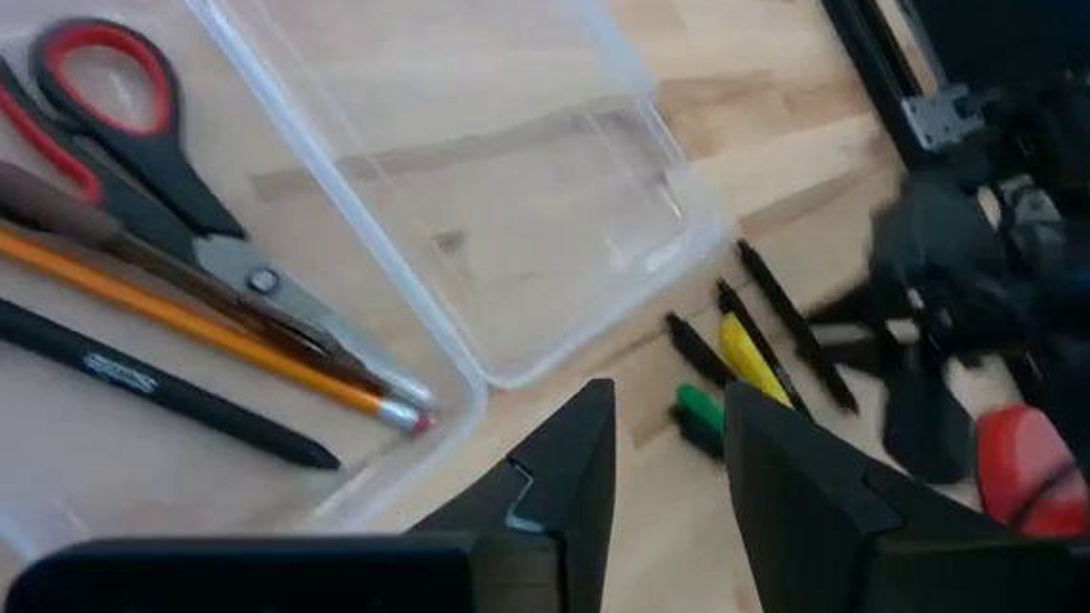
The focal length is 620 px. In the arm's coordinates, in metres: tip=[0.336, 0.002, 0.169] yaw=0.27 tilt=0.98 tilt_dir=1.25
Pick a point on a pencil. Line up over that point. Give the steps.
Pencil: at (208, 332)
Spot straight below the gripper: (358, 490)
Gap right in the image ≈ -0.059 m
Gap up in the image ≈ 0.049 m
Image right, in the arm's axes = (cos(yaw), sin(yaw)) = (cos(0.27), sin(0.27)) = (0.964, 0.267)
Image up, in the arm's axes = (-sin(yaw), cos(yaw)) = (-0.267, 0.964)
Move = gap right × image right + gap up × image up = -0.059 × (0.964, 0.267) + 0.049 × (-0.267, 0.964) = (-0.070, 0.031) m
Goal = tip + move = (0.336, 0.002) + (-0.070, 0.031) = (0.266, 0.033) m
Distance to move = √((-0.070)² + 0.031²) = 0.077 m
Lined up before the move (within 0.02 m)? 0.077 ≥ 0.02, so no
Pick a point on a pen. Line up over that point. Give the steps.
Pen: at (164, 387)
Spot straight below the gripper: (358, 490)
Gap right in the image ≈ -0.067 m
Gap up in the image ≈ 0.027 m
Image right, in the arm's axes = (cos(yaw), sin(yaw)) = (cos(0.27), sin(0.27)) = (0.964, 0.267)
Image up, in the arm's axes = (-sin(yaw), cos(yaw)) = (-0.267, 0.964)
Move = gap right × image right + gap up × image up = -0.067 × (0.964, 0.267) + 0.027 × (-0.267, 0.964) = (-0.072, 0.008) m
Goal = tip + move = (0.336, 0.002) + (-0.072, 0.008) = (0.264, 0.010) m
Distance to move = √((-0.072)² + 0.008²) = 0.072 m
Lined up before the move (within 0.02 m)? 0.072 ≥ 0.02, so no
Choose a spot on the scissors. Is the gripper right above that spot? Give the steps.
Scissors: at (141, 153)
Spot straight below the gripper: (358, 490)
Gap right in the image ≈ -0.092 m
Gap up in the image ≈ 0.105 m
Image right, in the arm's axes = (cos(yaw), sin(yaw)) = (cos(0.27), sin(0.27)) = (0.964, 0.267)
Image up, in the arm's axes = (-sin(yaw), cos(yaw)) = (-0.267, 0.964)
Move = gap right × image right + gap up × image up = -0.092 × (0.964, 0.267) + 0.105 × (-0.267, 0.964) = (-0.117, 0.077) m
Goal = tip + move = (0.336, 0.002) + (-0.117, 0.077) = (0.219, 0.079) m
Distance to move = √((-0.117)² + 0.077²) = 0.140 m
Lined up (within 0.02 m)? 0.140 ≥ 0.02, so no
